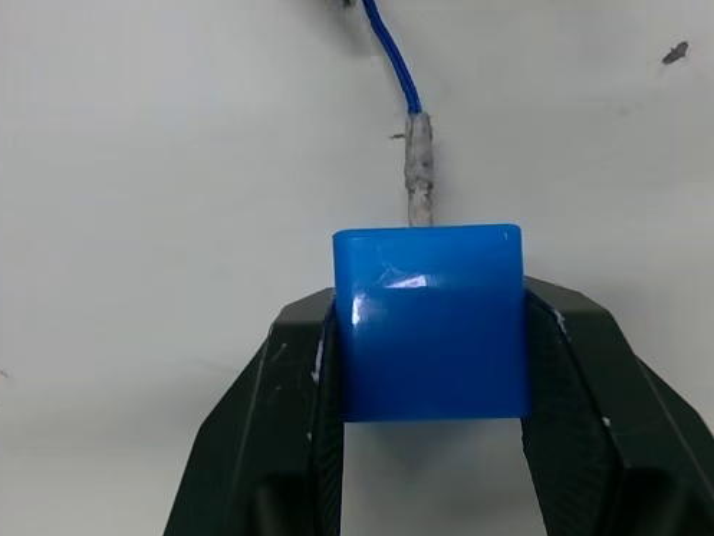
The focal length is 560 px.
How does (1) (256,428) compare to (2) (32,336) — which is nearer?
(1) (256,428)

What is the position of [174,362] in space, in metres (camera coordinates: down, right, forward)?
(0.019, -0.036, 0.112)

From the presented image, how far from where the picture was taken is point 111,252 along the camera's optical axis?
0.118 m

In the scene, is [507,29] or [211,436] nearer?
[211,436]

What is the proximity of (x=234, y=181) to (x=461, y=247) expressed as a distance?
0.056m

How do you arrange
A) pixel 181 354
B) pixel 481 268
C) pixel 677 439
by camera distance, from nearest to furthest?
pixel 677 439 < pixel 481 268 < pixel 181 354

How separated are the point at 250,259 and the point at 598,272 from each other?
7.0 cm

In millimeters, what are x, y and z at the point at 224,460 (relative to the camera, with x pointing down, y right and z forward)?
(21, -14, 62)

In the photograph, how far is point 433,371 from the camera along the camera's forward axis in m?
0.082

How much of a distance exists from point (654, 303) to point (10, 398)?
0.423 feet

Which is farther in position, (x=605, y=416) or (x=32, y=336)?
(x=32, y=336)

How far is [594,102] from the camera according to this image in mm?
120

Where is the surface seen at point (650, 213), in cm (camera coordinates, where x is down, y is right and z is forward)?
(-1.1, 6.1, 11.4)

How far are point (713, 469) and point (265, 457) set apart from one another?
4.8cm

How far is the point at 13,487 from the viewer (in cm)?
10.9

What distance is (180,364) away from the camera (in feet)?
0.368

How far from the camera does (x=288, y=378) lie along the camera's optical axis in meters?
0.068

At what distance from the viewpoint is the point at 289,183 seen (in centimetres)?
11.8

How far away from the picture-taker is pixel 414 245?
0.280 ft

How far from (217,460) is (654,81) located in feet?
0.386

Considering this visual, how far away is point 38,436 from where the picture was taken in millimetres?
111

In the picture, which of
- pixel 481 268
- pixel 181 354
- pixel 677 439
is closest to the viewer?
pixel 677 439
